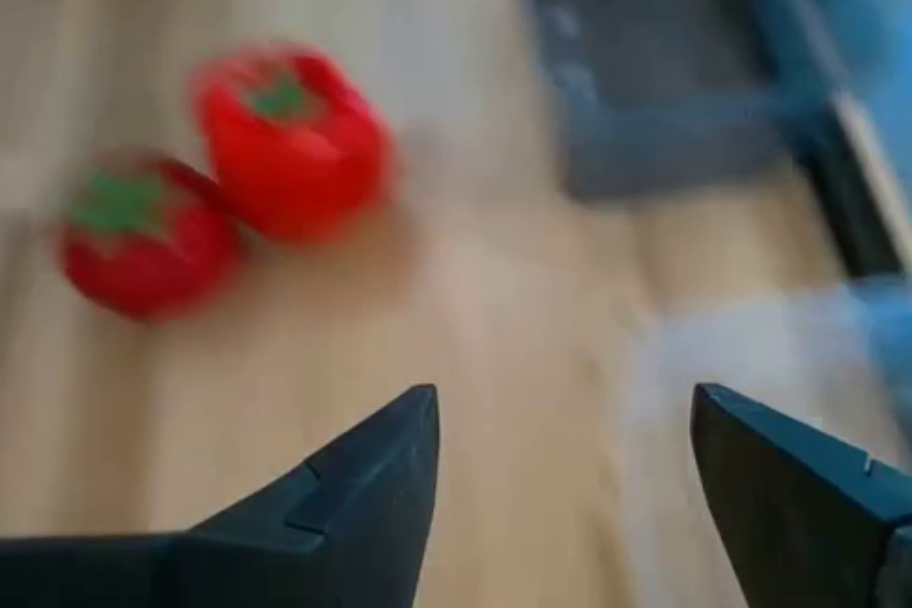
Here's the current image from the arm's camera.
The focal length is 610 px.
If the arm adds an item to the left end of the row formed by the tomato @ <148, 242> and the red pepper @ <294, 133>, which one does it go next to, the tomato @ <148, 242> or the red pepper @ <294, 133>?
The tomato.

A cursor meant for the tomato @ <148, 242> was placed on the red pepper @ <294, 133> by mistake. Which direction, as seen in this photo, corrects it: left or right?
Left.

